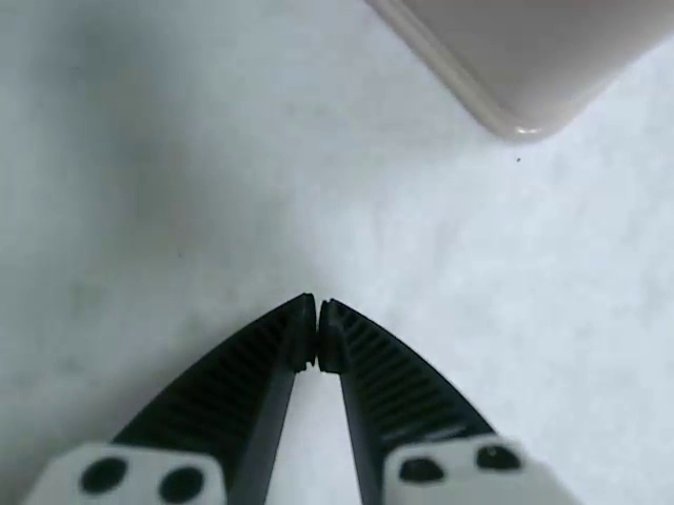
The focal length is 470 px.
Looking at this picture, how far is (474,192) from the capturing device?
0.483ft

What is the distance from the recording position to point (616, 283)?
146 mm

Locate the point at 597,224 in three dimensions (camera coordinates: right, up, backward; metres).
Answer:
(0.077, 0.009, -0.146)

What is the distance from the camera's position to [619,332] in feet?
0.474

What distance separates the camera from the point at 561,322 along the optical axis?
0.144m

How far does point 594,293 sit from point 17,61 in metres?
0.188

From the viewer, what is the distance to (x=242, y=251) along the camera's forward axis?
0.465 feet

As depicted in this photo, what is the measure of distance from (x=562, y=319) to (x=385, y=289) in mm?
54

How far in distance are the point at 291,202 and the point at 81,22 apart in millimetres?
86

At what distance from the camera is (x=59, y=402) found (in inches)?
5.29

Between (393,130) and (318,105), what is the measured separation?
0.081ft

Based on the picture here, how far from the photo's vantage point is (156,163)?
5.67 inches

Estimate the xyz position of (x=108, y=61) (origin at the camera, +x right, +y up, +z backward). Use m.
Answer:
(-0.073, 0.059, -0.146)

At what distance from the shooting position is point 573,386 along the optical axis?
5.58 inches

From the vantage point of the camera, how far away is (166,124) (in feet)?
0.478

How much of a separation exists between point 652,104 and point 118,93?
167mm

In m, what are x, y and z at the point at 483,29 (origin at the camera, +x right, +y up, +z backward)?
(0.035, 0.056, -0.121)

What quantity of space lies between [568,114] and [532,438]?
3.86 inches
